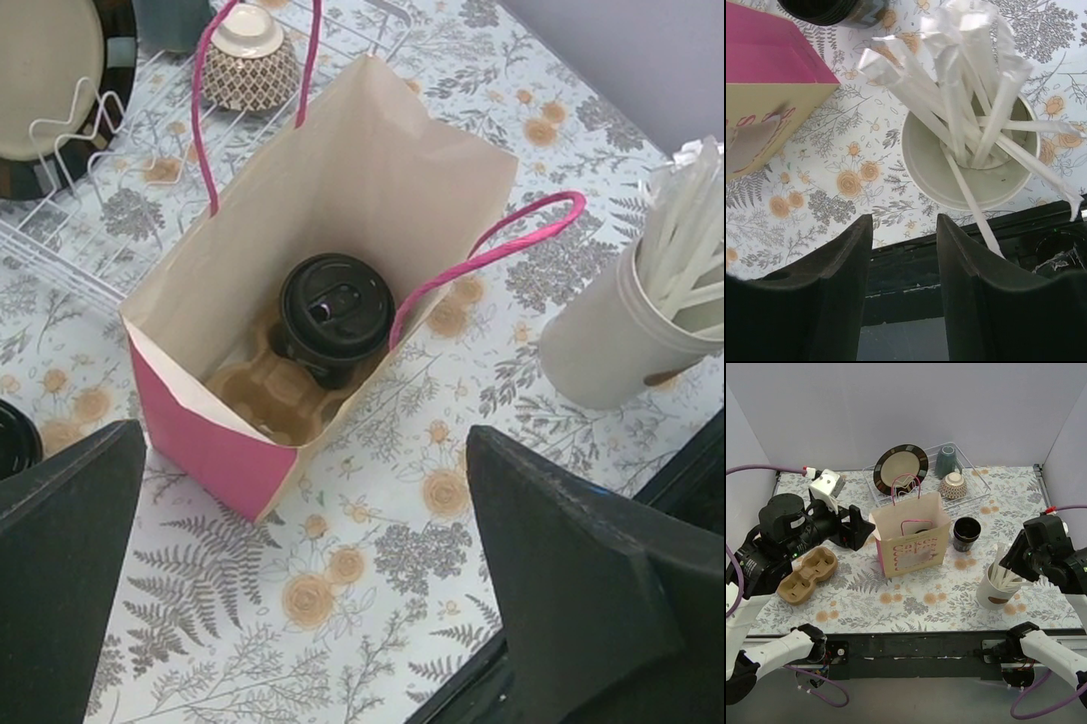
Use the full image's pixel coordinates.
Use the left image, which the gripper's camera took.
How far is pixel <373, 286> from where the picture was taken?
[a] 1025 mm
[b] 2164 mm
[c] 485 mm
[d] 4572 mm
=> [c] 485 mm
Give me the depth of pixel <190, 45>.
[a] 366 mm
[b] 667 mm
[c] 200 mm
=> [b] 667 mm
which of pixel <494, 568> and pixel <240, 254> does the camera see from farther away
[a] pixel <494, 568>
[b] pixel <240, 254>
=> [b] pixel <240, 254>
